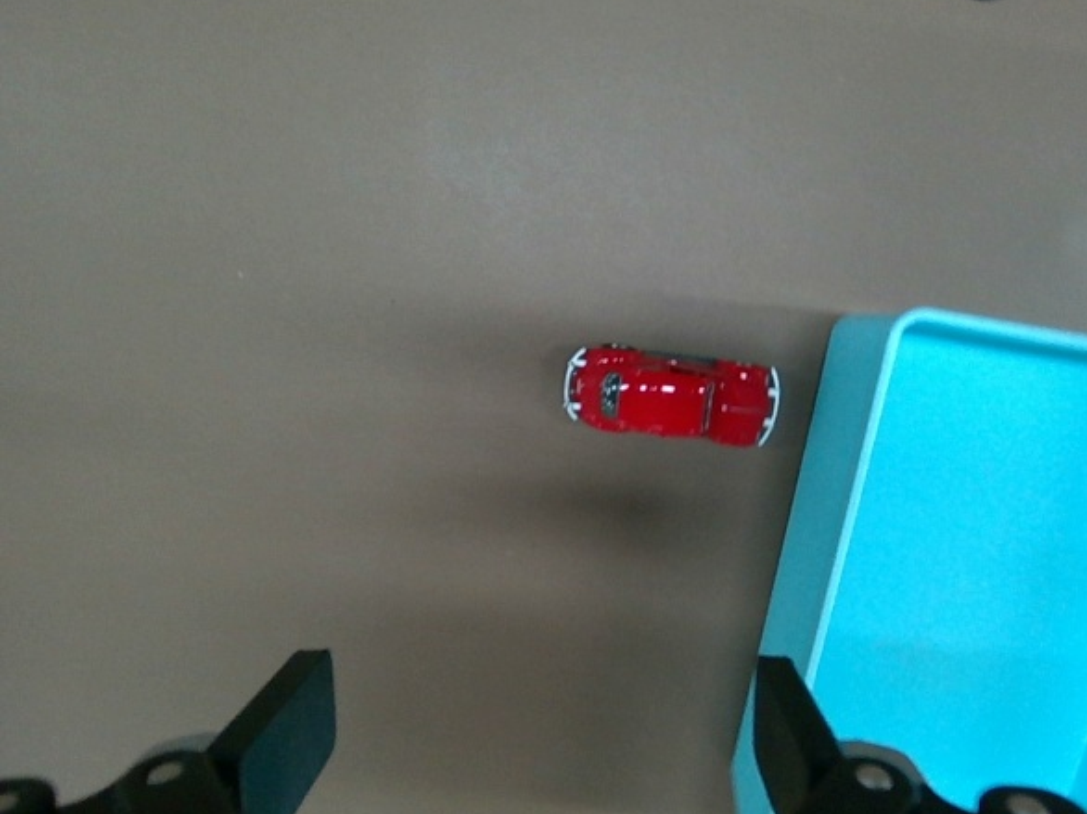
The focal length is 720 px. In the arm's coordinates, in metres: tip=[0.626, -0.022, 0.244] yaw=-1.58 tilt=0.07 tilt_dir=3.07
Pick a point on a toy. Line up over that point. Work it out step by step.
Toy: pixel (620, 390)
Spot straight below the gripper: (576, 436)
Offset right in the picture ≈ 0.024 m
Offset up in the picture ≈ 0.032 m
Picture right, in the arm's axes = (cos(yaw), sin(yaw)) = (cos(-1.58), sin(-1.58)) = (-0.009, -1.000)
Picture up, in the arm's axes = (-sin(yaw), cos(yaw)) = (1.000, -0.009)
Move = offset right × picture right + offset up × picture up = 0.024 × (-0.009, -1.000) + 0.032 × (1.000, -0.009) = (0.032, -0.024) m
New position = tip + move = (0.626, -0.022) + (0.032, -0.024) = (0.658, -0.046) m
Length of the move = √(0.032² + (-0.024)²) = 0.040 m
Lined up to begin with (within 0.02 m)? 0.040 ≥ 0.02, so no
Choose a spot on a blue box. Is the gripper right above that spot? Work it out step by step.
Blue box: pixel (978, 612)
Spot straight below the gripper: (576, 436)
Offset right in the picture ≈ 0.243 m
Offset up in the picture ≈ -0.114 m
Picture right, in the arm's axes = (cos(yaw), sin(yaw)) = (cos(-1.58), sin(-1.58)) = (-0.009, -1.000)
Picture up, in the arm's axes = (-sin(yaw), cos(yaw)) = (1.000, -0.009)
Move = offset right × picture right + offset up × picture up = 0.243 × (-0.009, -1.000) + (-0.114) × (1.000, -0.009) = (-0.116, -0.242) m
New position = tip + move = (0.626, -0.022) + (-0.116, -0.242) = (0.510, -0.264) m
Length of the move = √((-0.116)² + (-0.242)²) = 0.268 m
Lined up (within 0.02 m)? 0.268 ≥ 0.02, so no
